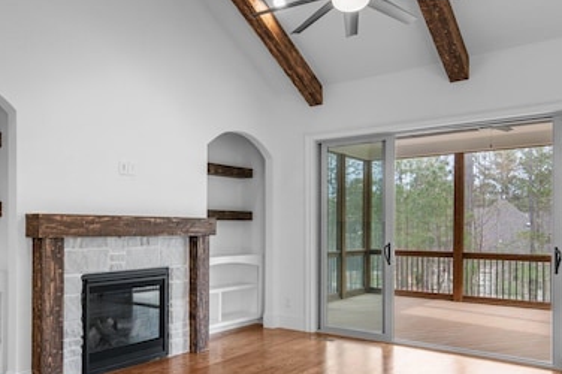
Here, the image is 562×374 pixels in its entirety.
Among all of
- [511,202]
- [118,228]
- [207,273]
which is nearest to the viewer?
[118,228]

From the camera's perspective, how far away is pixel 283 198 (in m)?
6.52

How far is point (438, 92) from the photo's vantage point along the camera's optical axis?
217 inches

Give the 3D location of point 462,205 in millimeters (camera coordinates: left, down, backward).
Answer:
(-3325, 364, -9593)

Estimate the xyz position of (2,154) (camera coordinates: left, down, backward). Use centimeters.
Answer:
(226, -26, -409)

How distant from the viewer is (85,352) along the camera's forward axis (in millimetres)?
4188

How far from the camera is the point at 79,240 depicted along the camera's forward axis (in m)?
4.21

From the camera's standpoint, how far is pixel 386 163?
19.3 ft

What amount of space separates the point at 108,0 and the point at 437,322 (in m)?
5.66

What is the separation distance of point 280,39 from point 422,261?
5.95 m

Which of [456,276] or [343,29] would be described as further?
[456,276]

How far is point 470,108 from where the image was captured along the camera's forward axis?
17.5 ft

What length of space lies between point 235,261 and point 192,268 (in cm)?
97

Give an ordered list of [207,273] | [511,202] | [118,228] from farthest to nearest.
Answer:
[511,202] > [207,273] > [118,228]

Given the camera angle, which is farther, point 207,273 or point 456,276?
point 456,276

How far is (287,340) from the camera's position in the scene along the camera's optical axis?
5732mm

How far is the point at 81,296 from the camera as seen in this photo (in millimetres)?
4195

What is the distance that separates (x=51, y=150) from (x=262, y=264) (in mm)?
3236

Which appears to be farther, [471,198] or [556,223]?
[471,198]

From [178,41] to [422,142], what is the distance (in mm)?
5343

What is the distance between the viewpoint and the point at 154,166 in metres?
5.03

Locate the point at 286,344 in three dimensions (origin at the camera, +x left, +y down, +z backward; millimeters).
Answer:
(-56, 1734, -5513)

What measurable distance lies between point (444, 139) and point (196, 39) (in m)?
5.12
